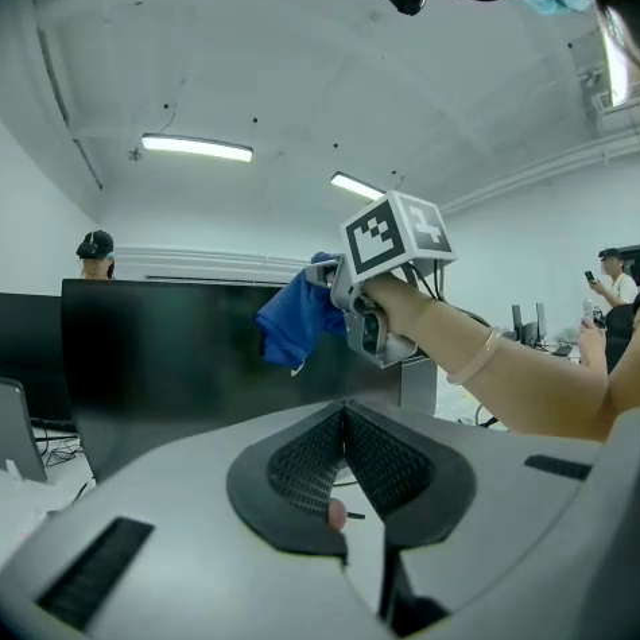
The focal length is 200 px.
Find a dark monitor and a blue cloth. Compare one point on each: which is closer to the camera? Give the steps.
Dark monitor: at (165, 363), depth ≈ 22.0 cm
Blue cloth: at (294, 320), depth ≈ 28.3 cm
Comparison: 22.0 < 28.3
Answer: dark monitor
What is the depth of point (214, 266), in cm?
274.0
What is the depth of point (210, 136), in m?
1.744
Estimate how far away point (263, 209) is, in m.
3.084
